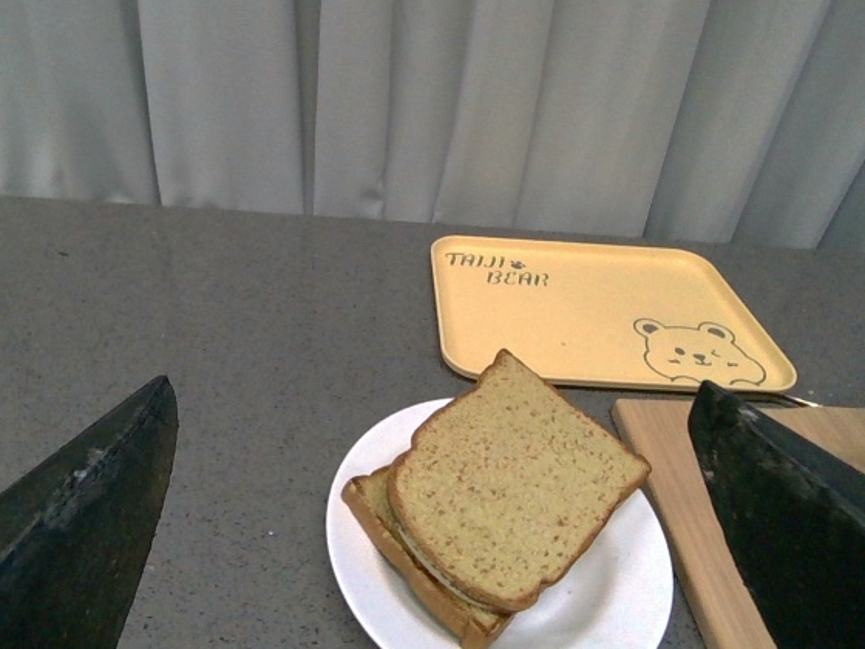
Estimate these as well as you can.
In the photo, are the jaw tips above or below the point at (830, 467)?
The jaw tips appear above the point at (830, 467) in the photo.
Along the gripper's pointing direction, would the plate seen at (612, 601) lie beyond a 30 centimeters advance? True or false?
false
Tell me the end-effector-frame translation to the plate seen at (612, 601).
Move 124 millimeters to the right, 252 millimeters down and 126 millimeters forward.
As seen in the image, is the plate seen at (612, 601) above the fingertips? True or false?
False.
